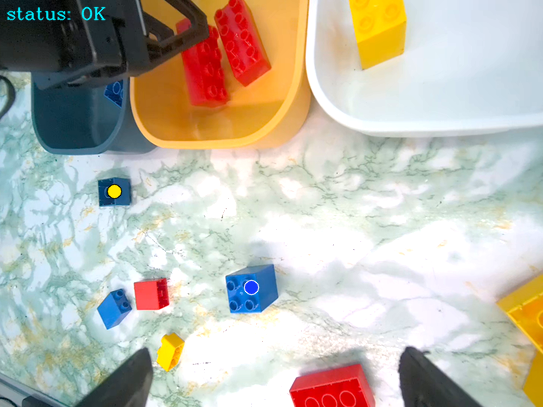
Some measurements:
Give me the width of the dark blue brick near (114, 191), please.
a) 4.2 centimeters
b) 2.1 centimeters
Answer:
a)
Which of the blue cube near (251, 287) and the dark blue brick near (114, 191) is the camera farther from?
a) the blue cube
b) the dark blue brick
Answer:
b)
